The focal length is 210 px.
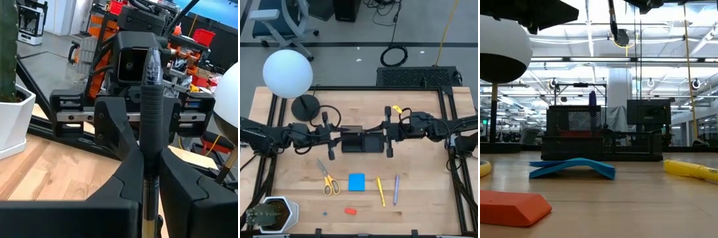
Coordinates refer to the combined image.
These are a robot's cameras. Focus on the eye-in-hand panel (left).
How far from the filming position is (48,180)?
0.475 m

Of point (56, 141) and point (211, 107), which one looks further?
point (56, 141)

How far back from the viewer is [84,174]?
52.3 cm

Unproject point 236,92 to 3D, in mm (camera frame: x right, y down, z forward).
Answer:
(211, -48, 372)

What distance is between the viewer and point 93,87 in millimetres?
2517

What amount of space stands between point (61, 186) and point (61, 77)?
3.307 m

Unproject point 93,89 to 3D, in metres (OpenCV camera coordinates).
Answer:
(-0.303, -0.346, 2.525)

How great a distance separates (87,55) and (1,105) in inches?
94.00

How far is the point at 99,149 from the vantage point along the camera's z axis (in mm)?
609

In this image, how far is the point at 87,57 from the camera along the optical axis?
2.676 metres

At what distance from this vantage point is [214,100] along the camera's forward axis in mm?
242

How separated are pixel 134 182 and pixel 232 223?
0.110ft

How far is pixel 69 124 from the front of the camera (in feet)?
0.804

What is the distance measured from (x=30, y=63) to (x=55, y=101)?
154.63 inches

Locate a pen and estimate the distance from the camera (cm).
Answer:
(150,86), 9.2 cm

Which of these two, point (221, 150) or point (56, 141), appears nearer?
point (56, 141)

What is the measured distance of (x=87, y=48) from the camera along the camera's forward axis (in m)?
2.640

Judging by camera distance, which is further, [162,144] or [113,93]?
[113,93]
